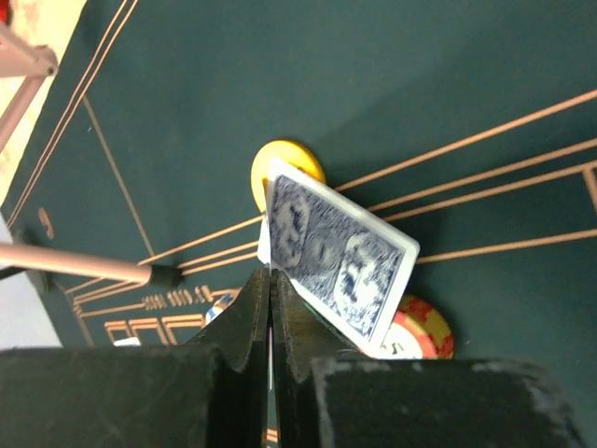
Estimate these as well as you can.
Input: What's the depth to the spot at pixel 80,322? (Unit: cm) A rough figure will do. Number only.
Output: 59
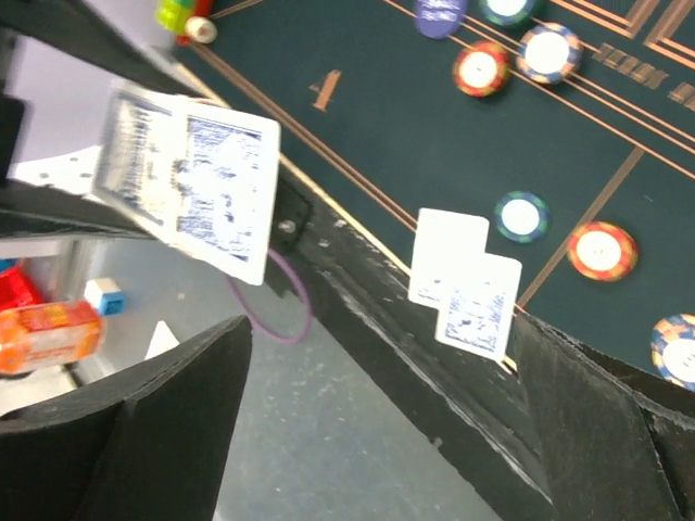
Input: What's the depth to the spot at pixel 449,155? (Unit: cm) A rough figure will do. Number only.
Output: 41
